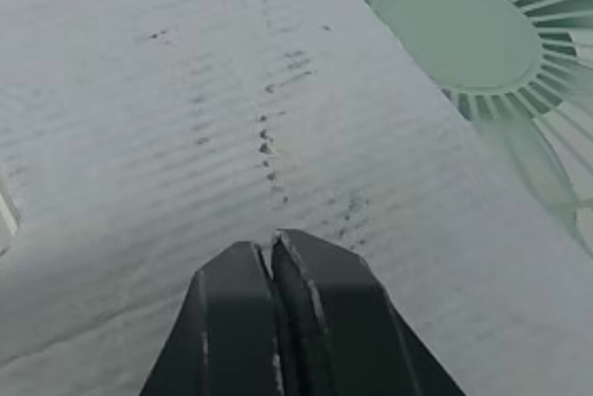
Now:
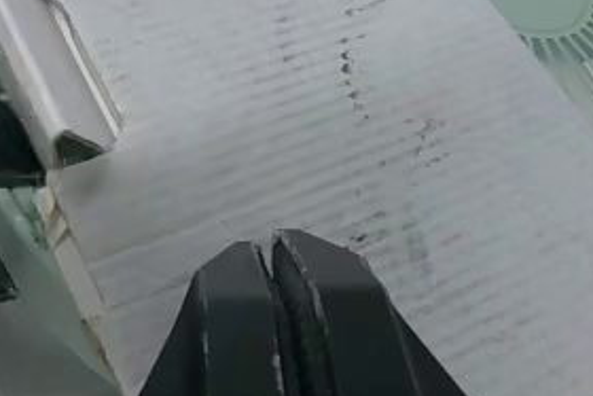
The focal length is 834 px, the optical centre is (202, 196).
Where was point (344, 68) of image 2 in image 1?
[262, 148]
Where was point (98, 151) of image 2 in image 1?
out of view
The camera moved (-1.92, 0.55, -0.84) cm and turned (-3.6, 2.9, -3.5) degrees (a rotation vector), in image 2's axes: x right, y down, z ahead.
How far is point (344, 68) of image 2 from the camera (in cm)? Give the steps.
Same point in image 1: (262, 148)
Lens distortion: small
With the camera's turn undone = (262, 148) rotated by (3.6, -2.9, 3.5) degrees = (224, 98)
Shift in x = 224 - 344 = -120 px
Pixels from centre = 224 - 202 = 22 px
Depth = (focal length × move right - pixels from centre × move ahead) / shift = (834 × (-1.92) - 22 × (-0.84)) / (-120) = (-1601.28 - (-18.48)) / (-120) = -1582.8 / (-120) = 13.2 cm
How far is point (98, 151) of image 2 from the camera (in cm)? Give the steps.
Same point in image 1: out of view, so can't triangulate
Depth ≈ 10.9 cm
